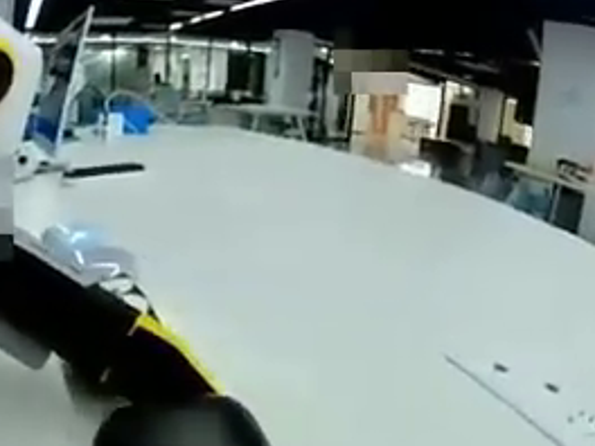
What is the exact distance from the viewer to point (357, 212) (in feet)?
1.859

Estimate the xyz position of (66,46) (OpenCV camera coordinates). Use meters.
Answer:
(-0.383, -0.334, 0.734)

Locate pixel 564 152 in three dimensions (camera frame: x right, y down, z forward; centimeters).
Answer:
(291.2, -91.1, 458.5)

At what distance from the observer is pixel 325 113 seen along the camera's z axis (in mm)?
5880

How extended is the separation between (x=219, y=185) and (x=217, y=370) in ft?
1.406

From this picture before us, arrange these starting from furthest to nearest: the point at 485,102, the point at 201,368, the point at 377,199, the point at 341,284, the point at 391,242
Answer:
the point at 485,102 > the point at 377,199 > the point at 391,242 > the point at 341,284 > the point at 201,368

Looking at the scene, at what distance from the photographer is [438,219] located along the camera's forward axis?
0.603 m

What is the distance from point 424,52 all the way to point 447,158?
1414 millimetres

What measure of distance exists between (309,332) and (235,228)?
0.197 metres

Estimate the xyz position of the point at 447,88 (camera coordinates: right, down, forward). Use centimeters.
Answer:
(190.9, -174.0, 566.1)

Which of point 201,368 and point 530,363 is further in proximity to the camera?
point 530,363

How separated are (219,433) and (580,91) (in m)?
5.493

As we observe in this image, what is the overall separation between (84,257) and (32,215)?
0.686ft

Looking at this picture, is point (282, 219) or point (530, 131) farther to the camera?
point (530, 131)

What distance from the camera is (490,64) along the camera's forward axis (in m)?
5.452

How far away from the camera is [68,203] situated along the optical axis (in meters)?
0.479

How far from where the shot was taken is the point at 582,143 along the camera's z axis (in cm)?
438.2

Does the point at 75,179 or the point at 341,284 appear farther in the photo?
the point at 75,179

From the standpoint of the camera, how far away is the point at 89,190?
54.0cm

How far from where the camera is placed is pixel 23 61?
0.132 meters

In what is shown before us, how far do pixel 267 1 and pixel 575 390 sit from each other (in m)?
6.242

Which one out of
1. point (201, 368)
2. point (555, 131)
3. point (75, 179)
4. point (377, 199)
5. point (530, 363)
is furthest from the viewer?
point (555, 131)

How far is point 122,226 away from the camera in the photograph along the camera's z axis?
1.346 feet
